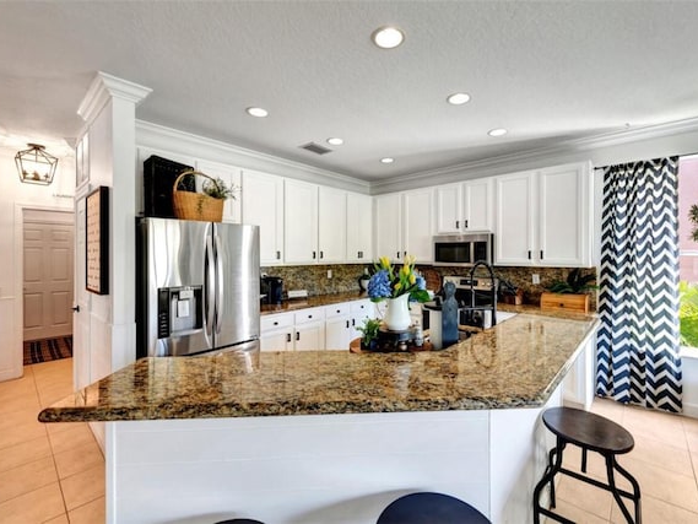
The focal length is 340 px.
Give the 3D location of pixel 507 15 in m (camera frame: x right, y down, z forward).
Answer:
(0.76, -1.18, 1.57)

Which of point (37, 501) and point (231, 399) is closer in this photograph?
point (231, 399)

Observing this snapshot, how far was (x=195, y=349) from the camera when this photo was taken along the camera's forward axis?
2.58 m

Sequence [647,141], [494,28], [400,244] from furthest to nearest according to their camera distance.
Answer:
[400,244]
[647,141]
[494,28]

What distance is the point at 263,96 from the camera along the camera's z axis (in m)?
2.46

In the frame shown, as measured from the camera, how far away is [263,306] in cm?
371

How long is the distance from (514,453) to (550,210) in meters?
2.72

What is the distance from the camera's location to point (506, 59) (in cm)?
193

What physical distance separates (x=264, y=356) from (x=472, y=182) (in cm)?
329

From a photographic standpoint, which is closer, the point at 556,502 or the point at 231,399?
the point at 231,399

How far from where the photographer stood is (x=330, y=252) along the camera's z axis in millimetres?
4389

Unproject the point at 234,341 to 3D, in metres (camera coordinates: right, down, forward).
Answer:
(-0.95, 0.66, 2.83)

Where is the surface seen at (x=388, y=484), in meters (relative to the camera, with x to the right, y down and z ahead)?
(0.13, 0.73, 1.10)

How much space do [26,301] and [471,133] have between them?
7018 mm

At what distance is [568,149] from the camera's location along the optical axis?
11.2 ft

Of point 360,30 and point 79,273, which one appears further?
point 79,273

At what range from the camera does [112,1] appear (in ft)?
5.09

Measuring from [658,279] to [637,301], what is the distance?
0.26 m

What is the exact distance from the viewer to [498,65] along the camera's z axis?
1996 millimetres

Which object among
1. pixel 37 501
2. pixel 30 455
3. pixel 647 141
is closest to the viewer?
pixel 37 501

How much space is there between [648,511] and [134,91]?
4.12 m

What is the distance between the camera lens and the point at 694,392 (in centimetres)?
291

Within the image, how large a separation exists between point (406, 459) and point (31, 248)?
6.95 m
